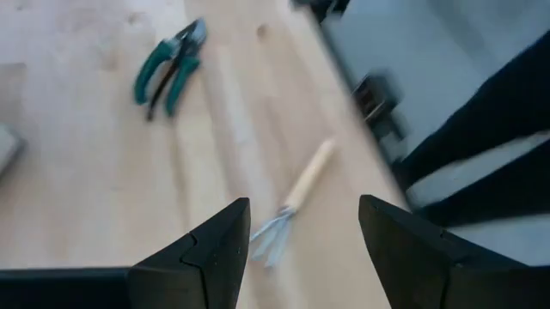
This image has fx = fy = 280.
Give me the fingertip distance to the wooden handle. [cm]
18.7 cm
